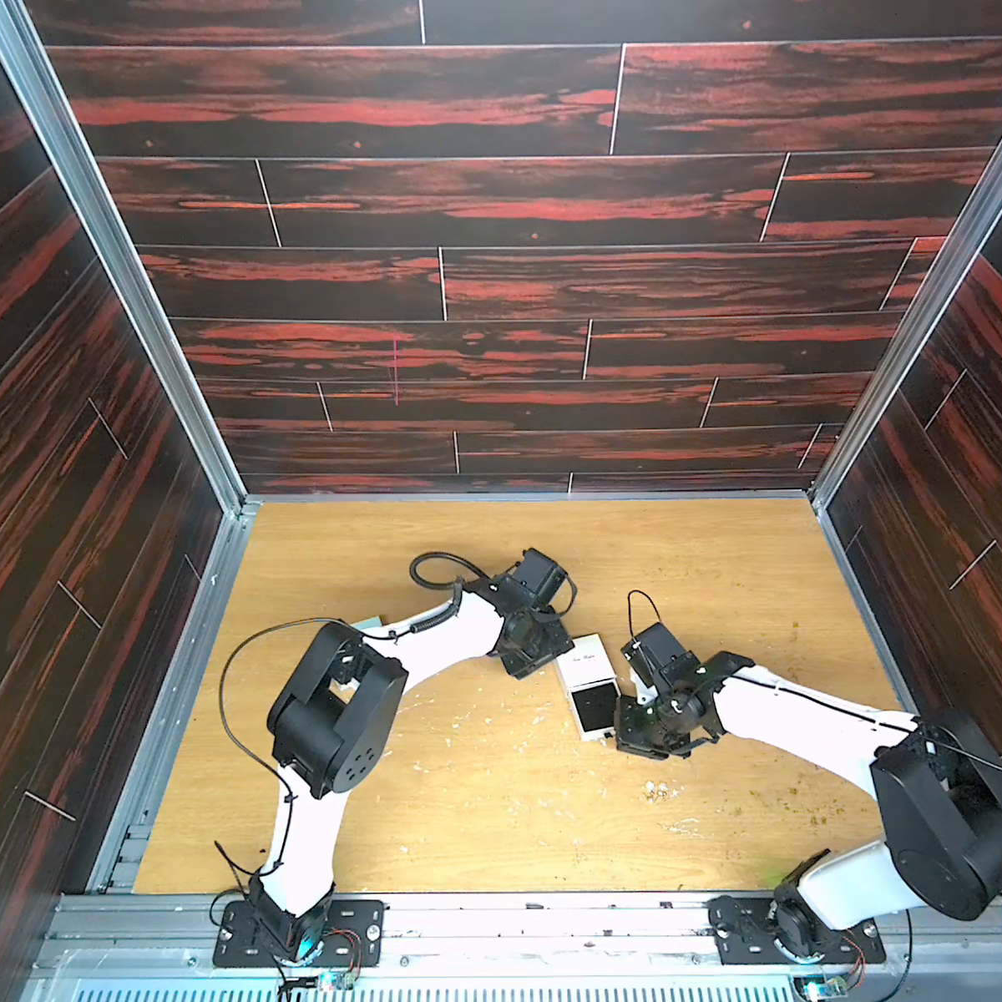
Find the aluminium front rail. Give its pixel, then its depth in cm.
(559, 948), 74.9 cm
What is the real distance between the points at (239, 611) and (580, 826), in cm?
66.6
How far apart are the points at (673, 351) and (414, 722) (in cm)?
71.9
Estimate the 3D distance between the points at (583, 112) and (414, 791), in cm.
90.7
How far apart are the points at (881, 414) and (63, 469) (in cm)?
126.4
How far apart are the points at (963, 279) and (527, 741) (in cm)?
92.2
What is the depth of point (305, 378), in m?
1.028
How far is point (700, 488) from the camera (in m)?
1.236
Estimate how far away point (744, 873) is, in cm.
80.3
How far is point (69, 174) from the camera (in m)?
0.773
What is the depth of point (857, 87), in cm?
72.4
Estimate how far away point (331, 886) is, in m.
0.671
